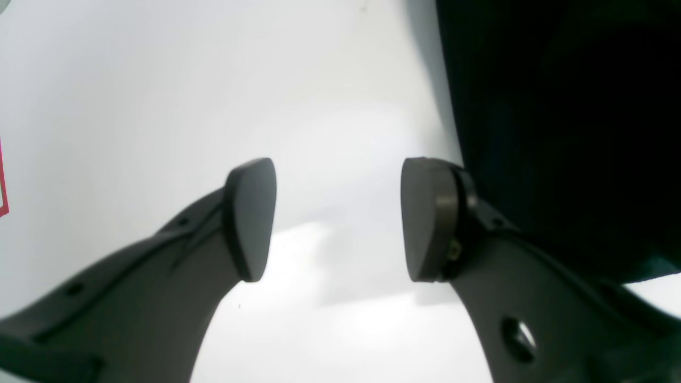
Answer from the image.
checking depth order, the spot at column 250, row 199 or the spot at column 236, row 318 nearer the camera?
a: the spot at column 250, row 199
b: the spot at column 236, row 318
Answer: a
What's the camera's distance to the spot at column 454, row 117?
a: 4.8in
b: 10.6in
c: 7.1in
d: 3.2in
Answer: c
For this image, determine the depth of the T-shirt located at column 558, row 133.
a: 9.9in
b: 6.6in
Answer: b
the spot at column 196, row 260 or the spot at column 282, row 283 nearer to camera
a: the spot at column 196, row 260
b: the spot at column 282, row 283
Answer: a
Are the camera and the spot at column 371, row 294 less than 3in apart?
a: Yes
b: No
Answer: b
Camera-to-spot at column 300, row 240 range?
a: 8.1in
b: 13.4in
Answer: a
